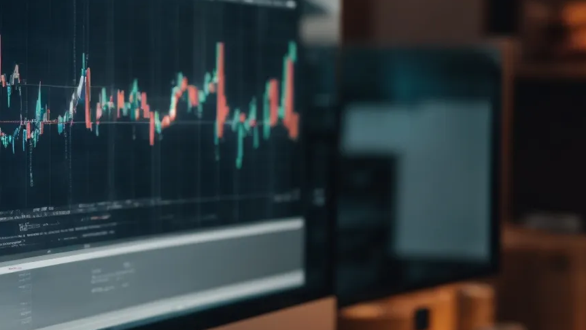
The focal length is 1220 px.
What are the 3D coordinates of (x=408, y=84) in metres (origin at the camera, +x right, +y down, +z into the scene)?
(0.18, -0.13, 1.96)

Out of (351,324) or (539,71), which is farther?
(539,71)

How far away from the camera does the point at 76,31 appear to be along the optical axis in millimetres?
1096

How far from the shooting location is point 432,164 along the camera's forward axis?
1962 millimetres

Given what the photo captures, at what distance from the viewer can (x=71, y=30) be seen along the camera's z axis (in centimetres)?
109

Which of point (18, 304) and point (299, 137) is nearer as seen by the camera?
point (18, 304)

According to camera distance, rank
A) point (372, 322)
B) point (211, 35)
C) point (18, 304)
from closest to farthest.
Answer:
1. point (18, 304)
2. point (211, 35)
3. point (372, 322)

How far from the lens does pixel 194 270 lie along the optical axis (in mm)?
1240

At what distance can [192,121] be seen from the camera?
1243mm

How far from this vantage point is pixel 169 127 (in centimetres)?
121

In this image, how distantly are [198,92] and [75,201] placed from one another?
211 mm

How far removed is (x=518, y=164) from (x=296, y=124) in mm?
1489

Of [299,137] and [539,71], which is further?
[539,71]

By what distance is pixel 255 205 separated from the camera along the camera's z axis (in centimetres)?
135

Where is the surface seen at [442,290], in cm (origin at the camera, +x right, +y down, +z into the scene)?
(23, 19, 184)

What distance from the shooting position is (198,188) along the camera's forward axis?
125 centimetres

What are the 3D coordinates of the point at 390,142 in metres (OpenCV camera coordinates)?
(0.16, -0.04, 1.97)

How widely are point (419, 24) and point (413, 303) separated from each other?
3.65ft

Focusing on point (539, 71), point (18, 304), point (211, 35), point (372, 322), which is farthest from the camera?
point (539, 71)

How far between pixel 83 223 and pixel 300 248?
37 centimetres

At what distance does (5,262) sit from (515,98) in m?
1.96

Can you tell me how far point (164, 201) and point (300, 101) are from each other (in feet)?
0.90

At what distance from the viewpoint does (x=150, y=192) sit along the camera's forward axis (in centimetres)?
119
